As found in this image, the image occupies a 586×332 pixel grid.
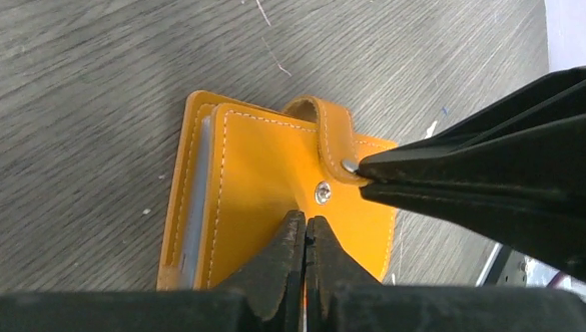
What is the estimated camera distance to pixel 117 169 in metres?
0.13

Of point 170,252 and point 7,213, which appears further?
point 170,252

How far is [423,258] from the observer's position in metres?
0.28

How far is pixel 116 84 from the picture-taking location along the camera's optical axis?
5.01 inches

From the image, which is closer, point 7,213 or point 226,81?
point 7,213

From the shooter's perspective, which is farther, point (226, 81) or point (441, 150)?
point (226, 81)

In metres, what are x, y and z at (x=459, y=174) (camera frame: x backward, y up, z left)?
(-0.120, -0.002, -0.047)

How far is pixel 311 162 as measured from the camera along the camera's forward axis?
0.502ft

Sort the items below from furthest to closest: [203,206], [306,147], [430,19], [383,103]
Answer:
[430,19]
[383,103]
[306,147]
[203,206]

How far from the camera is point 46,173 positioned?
0.380 ft

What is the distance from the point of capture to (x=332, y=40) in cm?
19.5

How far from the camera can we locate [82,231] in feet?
0.41

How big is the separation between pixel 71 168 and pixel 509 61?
14.23 inches

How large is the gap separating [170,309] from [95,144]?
0.341ft

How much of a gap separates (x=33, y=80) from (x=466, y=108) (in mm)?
274

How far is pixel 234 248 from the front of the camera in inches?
5.16

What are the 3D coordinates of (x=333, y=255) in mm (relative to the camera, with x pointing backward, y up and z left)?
(-99, -21, -9)

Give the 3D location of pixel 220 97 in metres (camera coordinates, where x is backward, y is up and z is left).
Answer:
(-0.149, 0.023, 0.024)

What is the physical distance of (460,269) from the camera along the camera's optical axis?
32.5 centimetres

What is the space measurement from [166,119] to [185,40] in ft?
0.09

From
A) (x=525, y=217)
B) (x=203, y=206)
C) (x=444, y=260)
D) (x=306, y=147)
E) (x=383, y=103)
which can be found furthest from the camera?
(x=444, y=260)

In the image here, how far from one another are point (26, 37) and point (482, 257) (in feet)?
1.15

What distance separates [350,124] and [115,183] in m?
0.09
